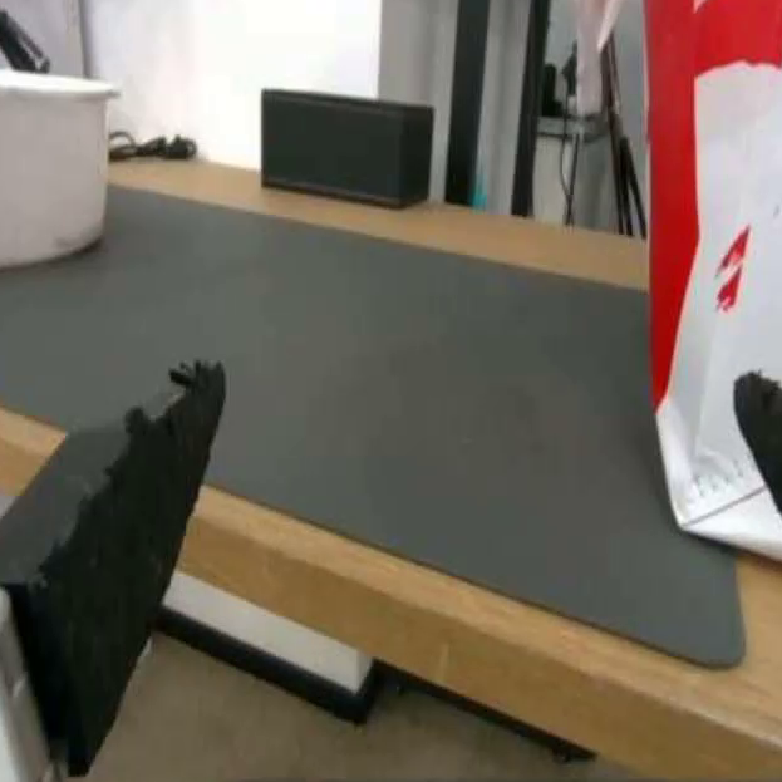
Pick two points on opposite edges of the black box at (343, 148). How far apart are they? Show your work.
Physical size ≈ 22.6 cm
Edge pixels: (261, 139), (430, 158)
Apparent size = √((430 − 261)² + (158 − 139)²) = 170 px
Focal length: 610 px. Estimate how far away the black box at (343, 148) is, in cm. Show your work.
Depth = focal length × physical size ÷ apparent size = 610 × 22.6 ÷ 170 = 81.1 cm
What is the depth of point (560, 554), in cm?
25.4
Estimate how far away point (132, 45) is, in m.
0.997
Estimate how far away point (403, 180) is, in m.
0.781
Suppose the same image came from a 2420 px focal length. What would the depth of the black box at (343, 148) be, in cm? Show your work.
Depth = focal length × physical size ÷ apparent size = 2420 × 22.6 ÷ 170 = 321.7 cm
